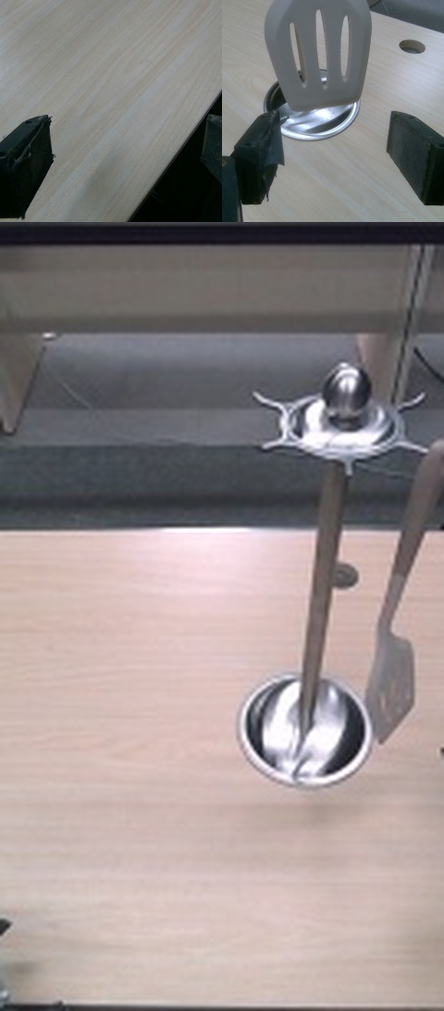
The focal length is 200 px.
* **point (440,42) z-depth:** 42.5 centimetres.
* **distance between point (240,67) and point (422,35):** 37.7 centimetres.
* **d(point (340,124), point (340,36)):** 15.8 centimetres.
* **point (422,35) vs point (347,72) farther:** Point (422,35).
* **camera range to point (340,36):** 14.2 centimetres.
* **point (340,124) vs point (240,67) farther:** Point (240,67).
